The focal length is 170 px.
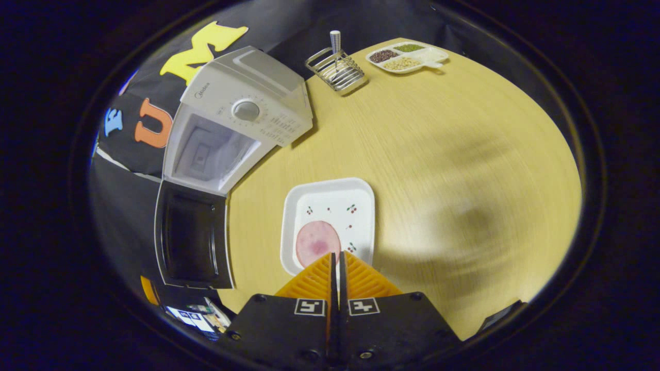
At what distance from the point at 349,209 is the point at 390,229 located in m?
0.06

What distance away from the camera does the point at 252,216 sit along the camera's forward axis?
1.163 feet

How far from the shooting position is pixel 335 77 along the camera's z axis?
250 millimetres

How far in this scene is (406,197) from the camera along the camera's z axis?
170 mm

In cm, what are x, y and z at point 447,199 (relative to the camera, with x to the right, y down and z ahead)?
(12.2, 1.2, 14.2)

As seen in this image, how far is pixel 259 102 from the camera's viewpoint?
0.20 meters

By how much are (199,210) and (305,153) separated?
1.269 ft

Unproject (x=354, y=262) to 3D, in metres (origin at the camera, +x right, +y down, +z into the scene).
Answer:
(0.019, 0.068, 0.123)

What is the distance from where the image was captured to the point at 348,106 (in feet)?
0.86

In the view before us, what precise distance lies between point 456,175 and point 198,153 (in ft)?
1.96

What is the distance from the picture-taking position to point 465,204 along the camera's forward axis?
0.419 ft

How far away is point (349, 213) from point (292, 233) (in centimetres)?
10.0

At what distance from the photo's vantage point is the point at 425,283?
12.7 cm

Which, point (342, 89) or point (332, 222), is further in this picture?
point (342, 89)

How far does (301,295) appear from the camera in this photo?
8.1 centimetres

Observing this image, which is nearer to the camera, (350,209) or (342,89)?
(350,209)

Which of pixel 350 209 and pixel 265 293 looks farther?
pixel 265 293
